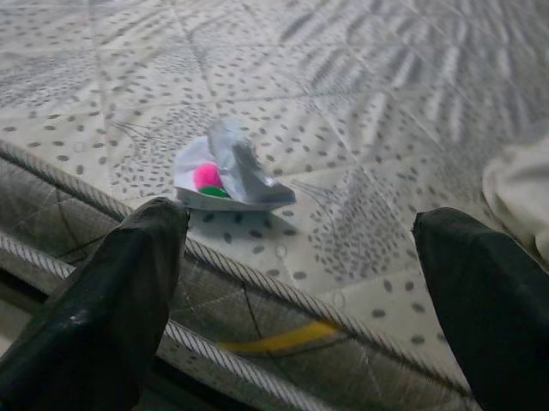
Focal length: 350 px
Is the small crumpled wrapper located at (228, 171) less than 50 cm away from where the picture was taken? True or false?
true

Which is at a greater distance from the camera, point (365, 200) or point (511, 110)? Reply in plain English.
Point (511, 110), I'd say.

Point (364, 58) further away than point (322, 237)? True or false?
true

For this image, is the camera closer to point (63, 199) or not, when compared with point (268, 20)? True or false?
true

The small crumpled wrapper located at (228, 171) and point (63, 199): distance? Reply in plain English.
I'd say 11.9 cm.

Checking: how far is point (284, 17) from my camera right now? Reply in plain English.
Maybe 46.5 cm.

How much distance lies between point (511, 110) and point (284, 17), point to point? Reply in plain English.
Just about 30.4 cm.

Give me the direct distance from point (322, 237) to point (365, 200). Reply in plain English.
roughly 5.4 cm

